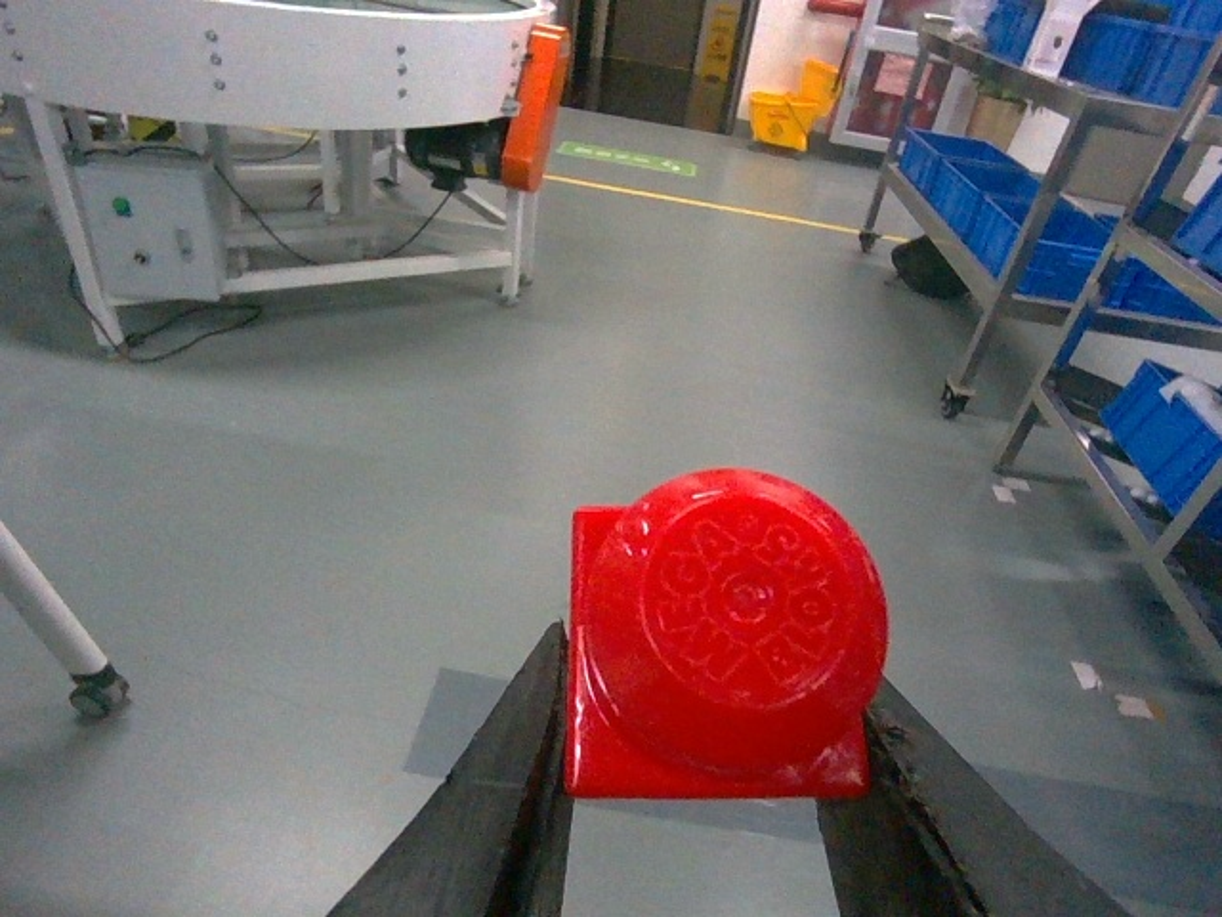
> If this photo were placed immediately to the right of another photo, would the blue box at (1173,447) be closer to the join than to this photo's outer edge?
No.
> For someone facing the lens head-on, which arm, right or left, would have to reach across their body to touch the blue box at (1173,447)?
Right.
